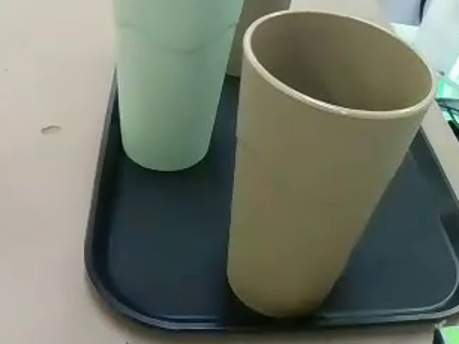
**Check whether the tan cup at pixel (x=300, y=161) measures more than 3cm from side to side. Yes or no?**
Yes.

